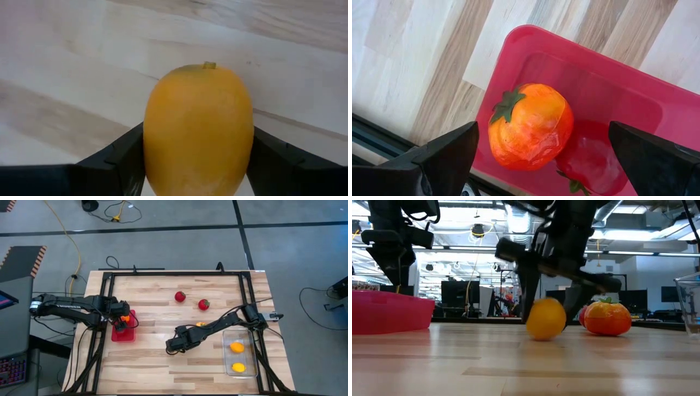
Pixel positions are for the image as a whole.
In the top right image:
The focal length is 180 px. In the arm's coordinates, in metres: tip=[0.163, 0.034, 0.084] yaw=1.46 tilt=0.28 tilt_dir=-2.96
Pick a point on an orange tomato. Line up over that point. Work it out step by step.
Orange tomato: at (531, 128)
Where the gripper would land: (544, 125)
Error right in the image ≈ -0.008 m
Error up in the image ≈ -0.002 m
Image right, in the arm's axes = (cos(yaw), sin(yaw)) = (cos(1.46), sin(1.46)) = (0.111, 0.994)
Image up, in the arm's axes = (-sin(yaw), cos(yaw)) = (-0.994, 0.111)
Move = error right × image right + error up × image up = -0.008 × (0.111, 0.994) + (-0.002) × (-0.994, 0.111) = (0.001, -0.008) m
Target = tip + move = (0.163, 0.034) + (0.001, -0.008) = (0.164, 0.026) m
Length of the move = √(0.001² + (-0.008)²) = 0.008 m
Already lined up (within 0.02 m)? 0.008 < 0.02, so yes
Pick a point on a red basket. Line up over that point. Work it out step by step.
Red basket: at (623, 98)
Where the gripper would land: (544, 125)
Error right in the image ≈ 0.089 m
Error up in the image ≈ 0.013 m
Image right, in the arm's axes = (cos(yaw), sin(yaw)) = (cos(1.46), sin(1.46)) = (0.111, 0.994)
Image up, in the arm's axes = (-sin(yaw), cos(yaw)) = (-0.994, 0.111)
Move = error right × image right + error up × image up = 0.089 × (0.111, 0.994) + 0.013 × (-0.994, 0.111) = (-0.003, 0.090) m
Target = tip + move = (0.163, 0.034) + (-0.003, 0.090) = (0.160, 0.124) m
Length of the move = √((-0.003)² + 0.090²) = 0.090 m
Already lined up (within 0.02 m)? 0.090 ≥ 0.02, so no
